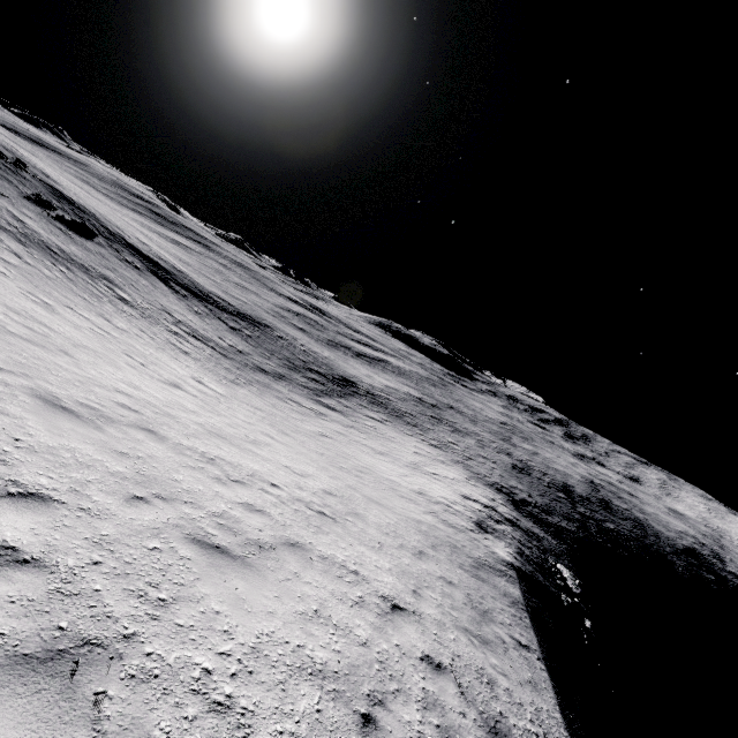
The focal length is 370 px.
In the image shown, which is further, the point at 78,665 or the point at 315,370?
the point at 315,370

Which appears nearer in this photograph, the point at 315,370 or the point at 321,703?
the point at 321,703

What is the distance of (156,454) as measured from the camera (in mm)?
7133

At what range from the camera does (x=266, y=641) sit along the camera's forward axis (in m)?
4.21

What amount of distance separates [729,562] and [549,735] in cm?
7346

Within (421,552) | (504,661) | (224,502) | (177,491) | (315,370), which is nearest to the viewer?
(177,491)

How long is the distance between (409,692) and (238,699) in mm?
2703

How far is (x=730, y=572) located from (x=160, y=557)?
234ft

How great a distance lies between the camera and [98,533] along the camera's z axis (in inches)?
169

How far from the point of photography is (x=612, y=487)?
230 ft

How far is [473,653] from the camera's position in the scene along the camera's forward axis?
7.18 meters

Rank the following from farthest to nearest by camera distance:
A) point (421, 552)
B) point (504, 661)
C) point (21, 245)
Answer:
point (21, 245), point (421, 552), point (504, 661)

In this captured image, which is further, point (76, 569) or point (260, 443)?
point (260, 443)

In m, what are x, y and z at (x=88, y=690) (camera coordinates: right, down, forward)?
(-2.09, 2.40, 2.75)

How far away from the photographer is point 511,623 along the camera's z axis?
1005cm

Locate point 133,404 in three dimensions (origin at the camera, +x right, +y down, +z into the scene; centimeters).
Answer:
(-584, 87, 914)

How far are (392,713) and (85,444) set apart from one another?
19.4 ft

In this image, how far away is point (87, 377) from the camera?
9.04m

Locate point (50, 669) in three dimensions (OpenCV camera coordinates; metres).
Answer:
(-2.36, 2.23, 2.73)

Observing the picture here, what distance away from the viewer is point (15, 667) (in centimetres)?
262

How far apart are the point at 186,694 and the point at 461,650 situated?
5656 millimetres

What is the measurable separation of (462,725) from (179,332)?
2584cm

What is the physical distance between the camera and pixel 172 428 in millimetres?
9109
